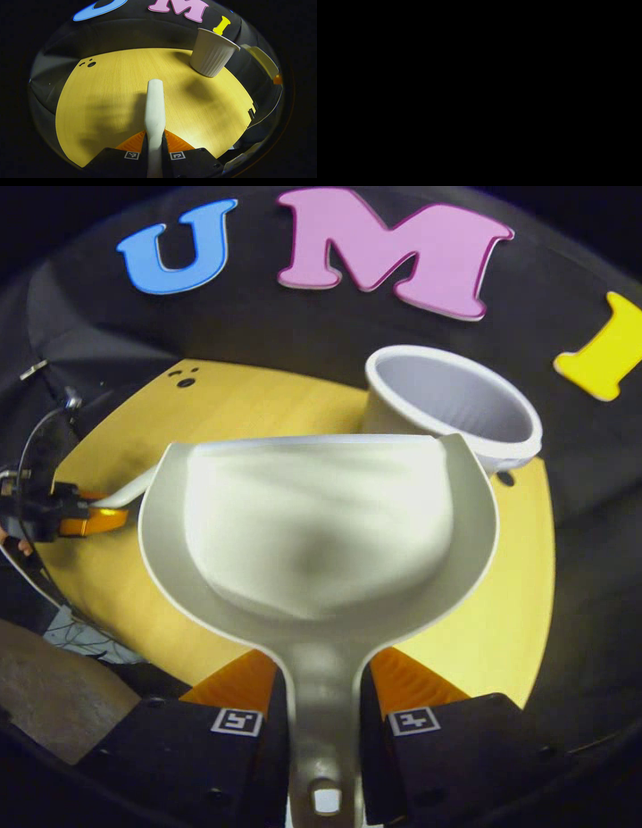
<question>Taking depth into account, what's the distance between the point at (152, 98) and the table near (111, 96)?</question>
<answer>5.2 inches</answer>
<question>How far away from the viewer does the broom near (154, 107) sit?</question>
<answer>4.9 inches</answer>
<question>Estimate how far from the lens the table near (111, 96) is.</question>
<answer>7.9 inches</answer>
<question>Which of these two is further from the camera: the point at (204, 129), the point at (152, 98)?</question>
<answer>the point at (204, 129)</answer>
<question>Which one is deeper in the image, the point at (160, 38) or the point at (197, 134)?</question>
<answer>the point at (160, 38)</answer>
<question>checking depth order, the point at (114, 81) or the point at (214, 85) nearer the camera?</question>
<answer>the point at (114, 81)</answer>
